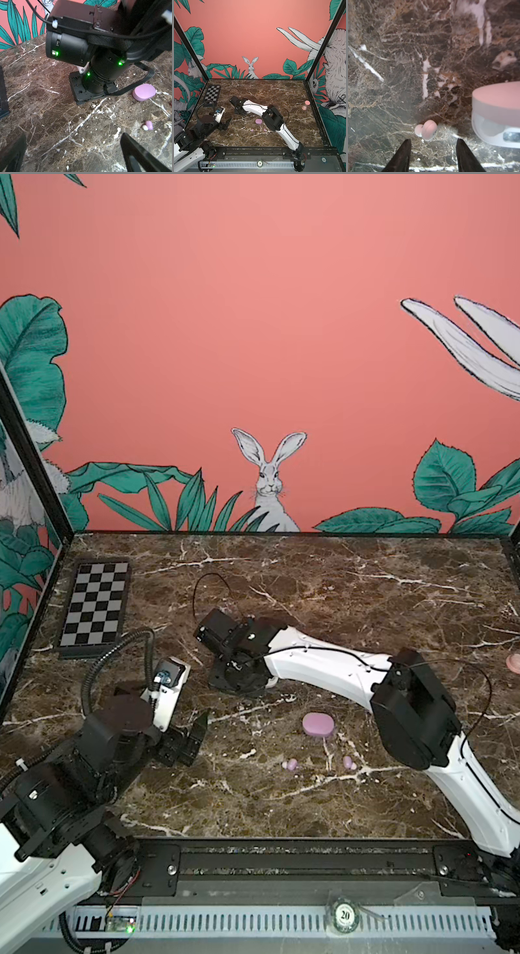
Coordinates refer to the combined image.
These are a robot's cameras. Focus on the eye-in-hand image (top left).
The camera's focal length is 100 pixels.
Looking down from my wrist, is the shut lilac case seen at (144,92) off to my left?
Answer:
No.
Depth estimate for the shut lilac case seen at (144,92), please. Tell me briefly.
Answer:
In camera coordinates, the shut lilac case seen at (144,92) has a depth of 28.2 centimetres.
